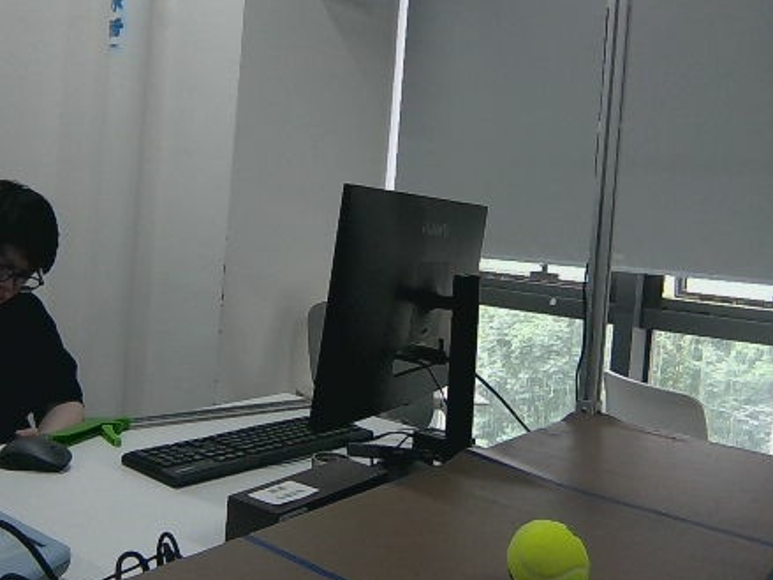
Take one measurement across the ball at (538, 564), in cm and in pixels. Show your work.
True size ≈ 6.5 cm
Edge pixels: (507, 564), (588, 564)
Size in the image = 588 - 507 = 81 px
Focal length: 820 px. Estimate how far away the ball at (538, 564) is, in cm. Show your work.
Distance from the camera = focal length × true size / size in the image = 820 × 6.5 / 81 = 65.8 cm
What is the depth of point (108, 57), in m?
2.64
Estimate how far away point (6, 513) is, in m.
1.01
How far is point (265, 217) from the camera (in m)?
2.57
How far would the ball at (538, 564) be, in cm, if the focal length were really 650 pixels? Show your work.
Distance from the camera = focal length × true size / size in the image = 650 × 6.5 / 81 = 52.2 cm
